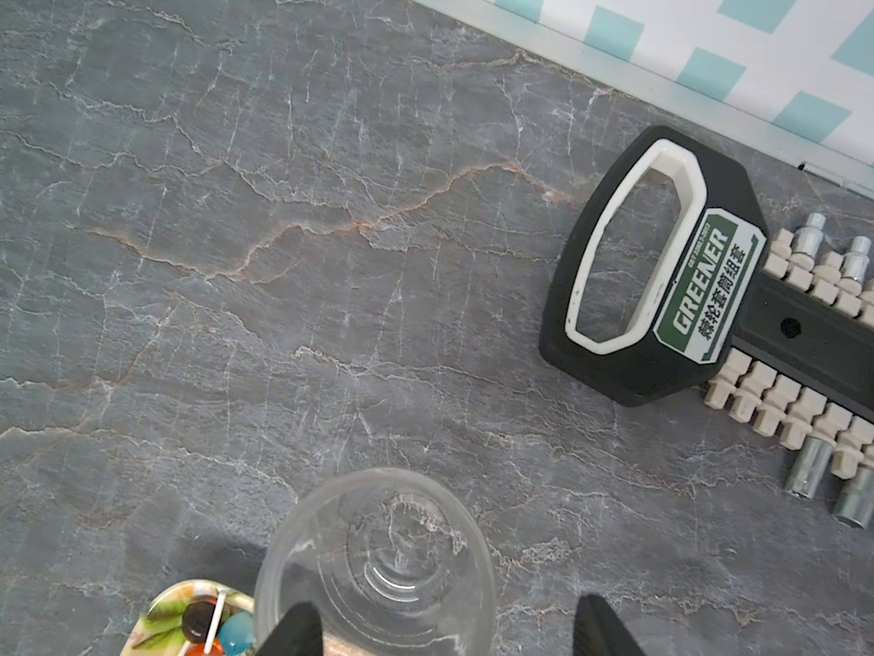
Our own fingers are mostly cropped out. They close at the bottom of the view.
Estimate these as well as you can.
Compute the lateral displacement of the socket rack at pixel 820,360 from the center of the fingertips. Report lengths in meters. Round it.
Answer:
That's 0.17 meters right.
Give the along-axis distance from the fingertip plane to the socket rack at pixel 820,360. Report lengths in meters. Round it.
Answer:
About 0.14 meters along the axis.
